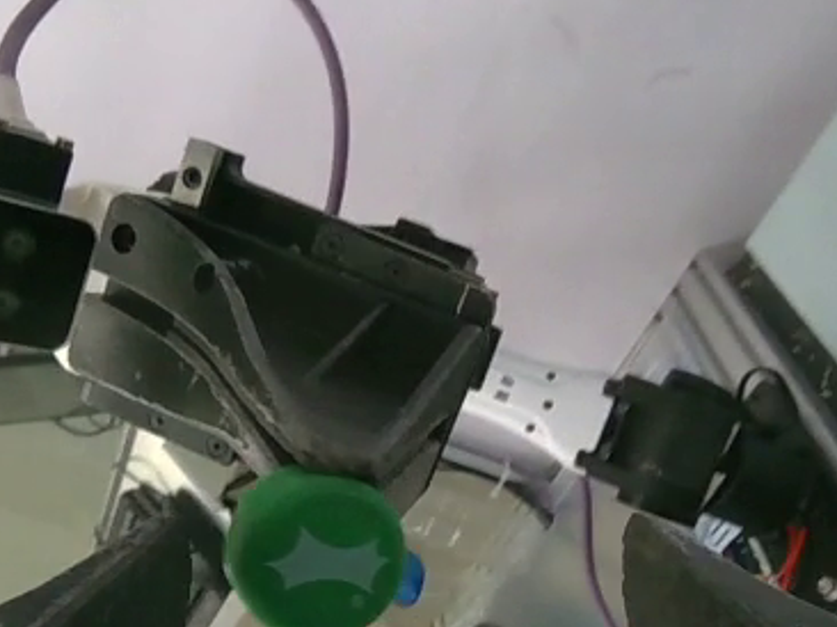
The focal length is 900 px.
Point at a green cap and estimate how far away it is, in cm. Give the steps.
Pixel: (314, 548)
Edge pixels: (227, 535), (400, 579)
Apparent size = sqrt((400 - 227)^2 + (579 - 535)^2) = 179 px
Real size ≈ 3.0 cm
Depth = focal length * real size / apparent size = 900 * 3.0 / 179 = 15.1 cm
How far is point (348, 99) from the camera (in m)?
0.742
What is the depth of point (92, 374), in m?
0.242
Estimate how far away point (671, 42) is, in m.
0.717
